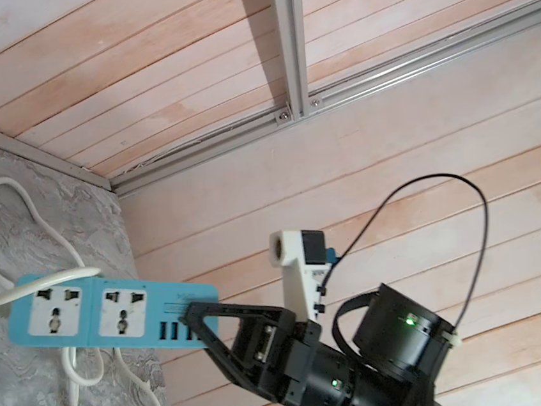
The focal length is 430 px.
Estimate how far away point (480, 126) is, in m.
0.739
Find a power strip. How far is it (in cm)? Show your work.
Location: (92, 311)
Endpoints: (11, 312), (183, 313)
Size in pixels = sqrt((183 - 11)**2 + (313 - 312)**2) = 172 px
Actual size ~ 14.0 cm
Depth = focal length * actual size / size in pixels = 430 * 14.0 / 172 = 35.0 cm
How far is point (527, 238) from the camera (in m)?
0.706
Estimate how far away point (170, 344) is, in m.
0.354
